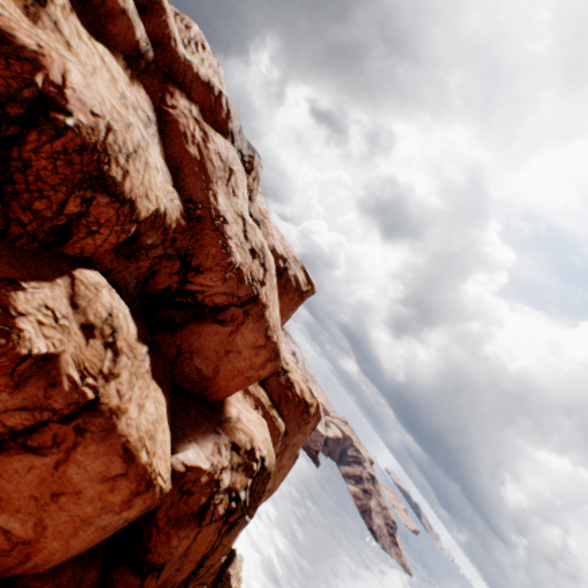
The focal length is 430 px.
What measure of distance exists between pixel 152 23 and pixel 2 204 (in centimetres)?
1924

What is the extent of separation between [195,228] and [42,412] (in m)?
15.4

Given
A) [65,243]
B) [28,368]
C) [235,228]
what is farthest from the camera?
[235,228]

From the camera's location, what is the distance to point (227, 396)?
39.1 m

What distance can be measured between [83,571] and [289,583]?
159ft

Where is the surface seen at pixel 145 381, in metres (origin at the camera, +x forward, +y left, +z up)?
(24.92, 8.83, -5.07)

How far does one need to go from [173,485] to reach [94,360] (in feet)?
38.8

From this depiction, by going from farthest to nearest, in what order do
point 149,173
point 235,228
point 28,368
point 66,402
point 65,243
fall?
point 235,228, point 149,173, point 65,243, point 66,402, point 28,368

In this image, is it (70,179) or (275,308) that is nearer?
(70,179)

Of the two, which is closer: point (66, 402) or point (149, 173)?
point (66, 402)

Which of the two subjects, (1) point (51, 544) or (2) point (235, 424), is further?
(2) point (235, 424)

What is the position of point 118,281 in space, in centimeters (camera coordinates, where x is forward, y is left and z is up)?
(2560, 1094, 84)

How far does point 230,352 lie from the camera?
35156mm

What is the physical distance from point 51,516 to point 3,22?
23.3 metres

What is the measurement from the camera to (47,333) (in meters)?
18.6

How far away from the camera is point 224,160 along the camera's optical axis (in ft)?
108

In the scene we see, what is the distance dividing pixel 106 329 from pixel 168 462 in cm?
958

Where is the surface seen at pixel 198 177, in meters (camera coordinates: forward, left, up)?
(30.32, 7.18, 8.57)

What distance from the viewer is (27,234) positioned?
18.5 metres

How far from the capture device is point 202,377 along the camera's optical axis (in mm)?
35110

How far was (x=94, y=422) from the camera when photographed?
21.1 m

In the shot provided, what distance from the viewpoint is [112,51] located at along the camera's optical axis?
25.9 m

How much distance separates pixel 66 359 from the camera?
63.1ft
